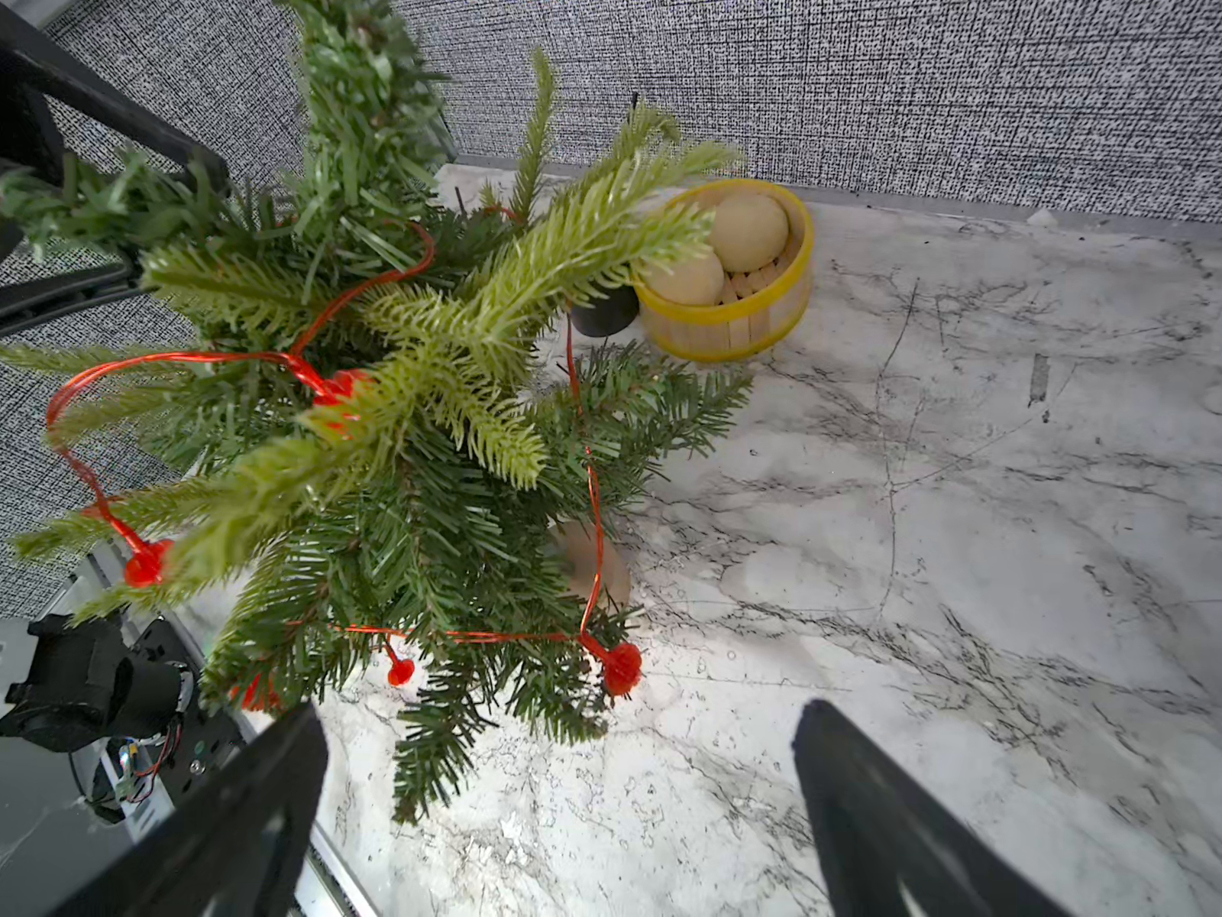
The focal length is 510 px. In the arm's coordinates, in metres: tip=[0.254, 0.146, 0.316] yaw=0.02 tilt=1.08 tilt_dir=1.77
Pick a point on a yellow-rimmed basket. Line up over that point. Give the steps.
Yellow-rimmed basket: pixel (703, 332)
Going straight down, the gripper lands at: (710, 795)
Offset right in the picture ≈ 0.049 m
Offset up in the picture ≈ 0.328 m
Picture right, in the arm's axes = (cos(yaw), sin(yaw)) = (cos(0.02), sin(0.02)) = (1.000, 0.020)
Picture up, in the arm's axes = (-sin(yaw), cos(yaw)) = (-0.020, 1.000)
Move = offset right × picture right + offset up × picture up = 0.049 × (1.000, 0.020) + 0.328 × (-0.020, 1.000) = (0.042, 0.329) m
Target = tip + move = (0.254, 0.146) + (0.042, 0.329) = (0.296, 0.475) m
Length of the move = √(0.042² + 0.329²) = 0.332 m
Lined up to begin with (within 0.02 m)? 0.332 ≥ 0.02, so no
